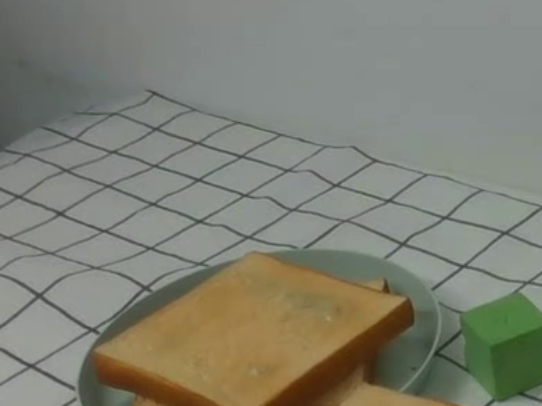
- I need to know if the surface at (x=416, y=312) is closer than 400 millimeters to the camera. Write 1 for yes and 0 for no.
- 0
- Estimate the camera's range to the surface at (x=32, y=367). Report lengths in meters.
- Approximately 0.710 meters.
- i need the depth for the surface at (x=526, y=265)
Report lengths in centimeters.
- It's about 69.7 centimeters away.
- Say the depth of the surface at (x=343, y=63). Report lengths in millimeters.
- 848 millimeters or so.
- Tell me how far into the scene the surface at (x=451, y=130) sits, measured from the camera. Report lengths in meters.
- Approximately 0.802 meters.
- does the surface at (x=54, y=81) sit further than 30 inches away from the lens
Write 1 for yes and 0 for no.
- 1
